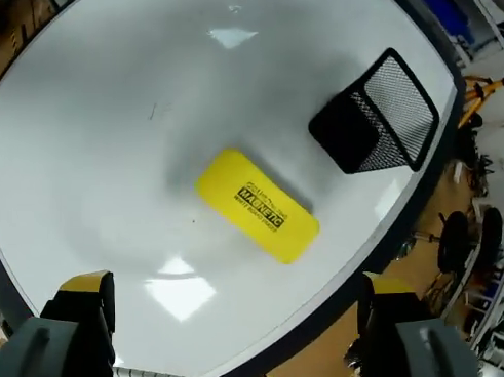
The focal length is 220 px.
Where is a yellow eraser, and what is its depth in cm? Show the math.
Location: (234, 187)
Edge pixels: (240, 227), (275, 185)
Size in the image = √((275 − 240)² + (227 − 185)²) = 55 px
True size ≈ 4.6 cm
Depth = focal length × true size ÷ size in the image = 220 × 4.6 ÷ 55 = 18.4 cm
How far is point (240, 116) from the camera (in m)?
0.20
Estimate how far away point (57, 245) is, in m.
0.18
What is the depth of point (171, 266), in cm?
19.5
